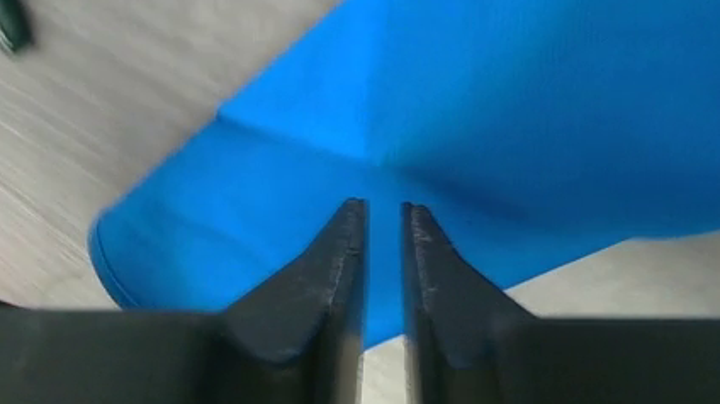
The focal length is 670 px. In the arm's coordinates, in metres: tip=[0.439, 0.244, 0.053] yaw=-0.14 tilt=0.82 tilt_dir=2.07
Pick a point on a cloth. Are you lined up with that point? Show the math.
Cloth: at (659, 33)
Spot straight below the gripper: (450, 180)
Gap right in the image ≈ 0.053 m
Gap up in the image ≈ 0.044 m
Image right, in the arm's axes = (cos(yaw), sin(yaw)) = (cos(-0.14), sin(-0.14)) = (0.990, -0.140)
Image up, in the arm's axes = (-sin(yaw), cos(yaw)) = (0.140, 0.990)
Move = gap right · image right + gap up · image up = 0.053 · (0.990, -0.140) + 0.044 · (0.140, 0.990) = (0.059, 0.036) m
Goal = tip + move = (0.439, 0.244) + (0.059, 0.036) = (0.498, 0.280) m
Length of the move = √(0.059² + 0.036²) = 0.069 m
Lined up (within 0.02 m)? 0.069 ≥ 0.02, so no
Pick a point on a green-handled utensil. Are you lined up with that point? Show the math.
Green-handled utensil: at (0, 2)
Spot straight below the gripper: (450, 180)
Gap right in the image ≈ -0.190 m
Gap up in the image ≈ 0.042 m
Image right, in the arm's axes = (cos(yaw), sin(yaw)) = (cos(-0.14), sin(-0.14)) = (0.990, -0.140)
Image up, in the arm's axes = (-sin(yaw), cos(yaw)) = (0.140, 0.990)
Move = gap right · image right + gap up · image up = -0.190 · (0.990, -0.140) + 0.042 · (0.140, 0.990) = (-0.182, 0.068) m
Goal = tip + move = (0.439, 0.244) + (-0.182, 0.068) = (0.257, 0.312) m
Length of the move = √((-0.182)² + 0.068²) = 0.194 m
Lined up (within 0.02 m)? 0.194 ≥ 0.02, so no
